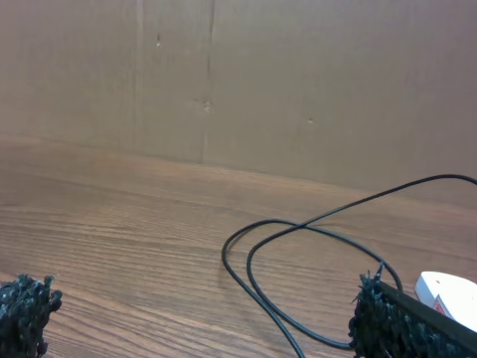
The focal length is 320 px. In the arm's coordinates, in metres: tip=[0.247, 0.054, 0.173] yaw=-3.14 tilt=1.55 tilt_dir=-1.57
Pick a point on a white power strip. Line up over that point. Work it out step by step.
White power strip: at (447, 292)
Spot straight below the gripper: below the picture
Gap right in the picture ≈ 0.235 m
Gap up in the picture ≈ 0.155 m
Picture right, in the arm's axes = (cos(yaw), sin(yaw)) = (cos(-3.14), sin(-3.14)) = (-1.000, -0.002)
Picture up, in the arm's axes = (-sin(yaw), cos(yaw)) = (0.002, -1.000)
Move = gap right × picture right + gap up × picture up = 0.235 × (-1.000, -0.002) + 0.155 × (0.002, -1.000) = (-0.235, -0.155) m
New position = tip + move = (0.247, 0.054) + (-0.235, -0.155) = (0.012, -0.101) m
Distance to move = √((-0.235)² + (-0.155)²) = 0.282 m
Lined up already (within 0.02 m)? 0.282 ≥ 0.02, so no
